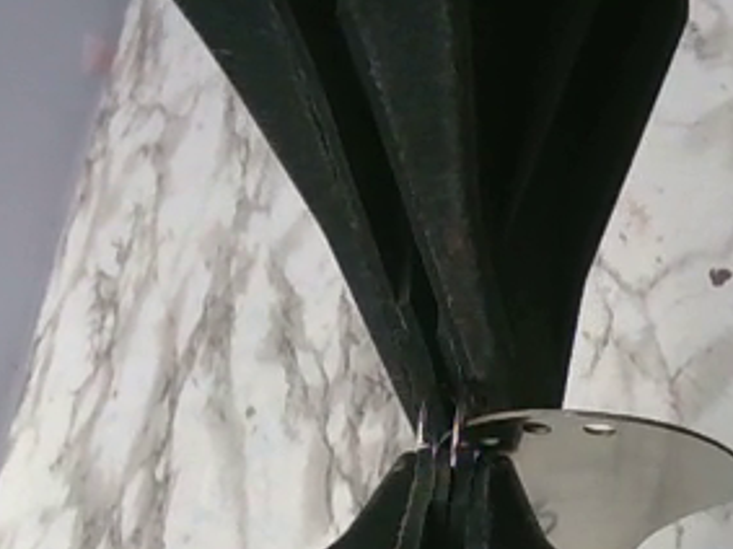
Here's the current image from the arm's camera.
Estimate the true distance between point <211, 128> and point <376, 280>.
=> 597 mm
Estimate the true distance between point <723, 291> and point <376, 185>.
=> 257 mm
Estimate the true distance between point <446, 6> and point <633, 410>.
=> 282 mm
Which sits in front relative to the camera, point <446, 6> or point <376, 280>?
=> point <446, 6>
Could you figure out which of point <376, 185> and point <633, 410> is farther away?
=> point <633, 410>
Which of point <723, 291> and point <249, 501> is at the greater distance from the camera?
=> point <249, 501>
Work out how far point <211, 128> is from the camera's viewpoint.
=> 726 mm
